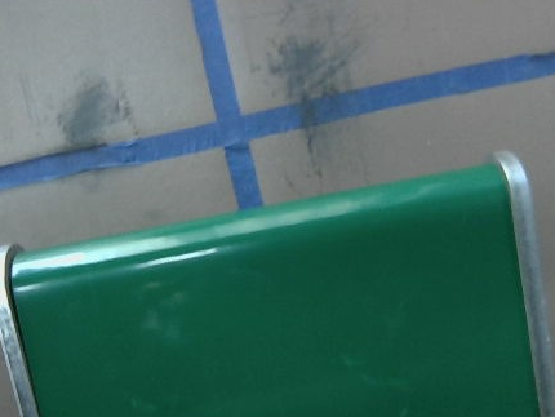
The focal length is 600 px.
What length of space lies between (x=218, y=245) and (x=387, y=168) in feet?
0.32

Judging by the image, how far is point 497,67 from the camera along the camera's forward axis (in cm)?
24.6

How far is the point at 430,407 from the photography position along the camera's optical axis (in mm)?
183

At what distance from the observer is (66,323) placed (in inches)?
6.88

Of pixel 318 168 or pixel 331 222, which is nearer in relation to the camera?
pixel 331 222

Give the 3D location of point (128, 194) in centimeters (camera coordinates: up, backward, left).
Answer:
(0.6, -24.3, 6.1)

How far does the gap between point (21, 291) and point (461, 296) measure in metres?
0.13

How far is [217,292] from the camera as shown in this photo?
17.7 centimetres

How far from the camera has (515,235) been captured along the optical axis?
17.9cm

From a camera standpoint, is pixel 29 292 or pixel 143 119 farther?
pixel 143 119

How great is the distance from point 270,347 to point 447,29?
148 millimetres

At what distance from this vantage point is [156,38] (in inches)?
9.40

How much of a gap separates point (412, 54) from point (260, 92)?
0.205 ft

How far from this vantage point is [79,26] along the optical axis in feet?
0.78

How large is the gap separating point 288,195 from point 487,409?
0.360 feet

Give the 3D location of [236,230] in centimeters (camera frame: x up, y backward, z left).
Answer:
(-0.7, -17.8, 1.2)

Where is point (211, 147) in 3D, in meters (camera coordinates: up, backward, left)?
(0.025, -0.243, 0.027)

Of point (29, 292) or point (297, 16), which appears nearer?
point (29, 292)

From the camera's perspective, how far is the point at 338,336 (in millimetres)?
180

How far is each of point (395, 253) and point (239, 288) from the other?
48 millimetres

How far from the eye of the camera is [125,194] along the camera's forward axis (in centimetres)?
24.3
